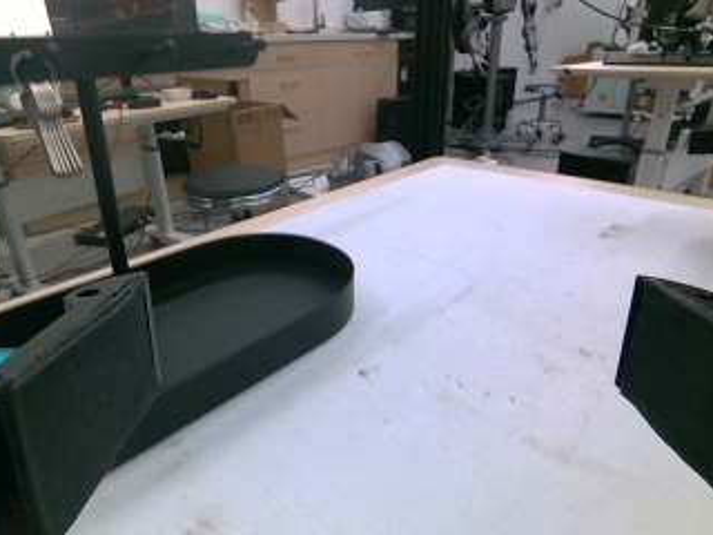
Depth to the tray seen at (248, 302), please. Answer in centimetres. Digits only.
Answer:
38.1
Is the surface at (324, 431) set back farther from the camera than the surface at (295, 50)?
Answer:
No
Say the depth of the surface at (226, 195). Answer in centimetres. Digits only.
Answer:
129.9
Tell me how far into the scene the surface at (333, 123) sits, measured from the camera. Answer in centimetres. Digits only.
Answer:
320.7
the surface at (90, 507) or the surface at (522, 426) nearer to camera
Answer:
surface at (90, 507)
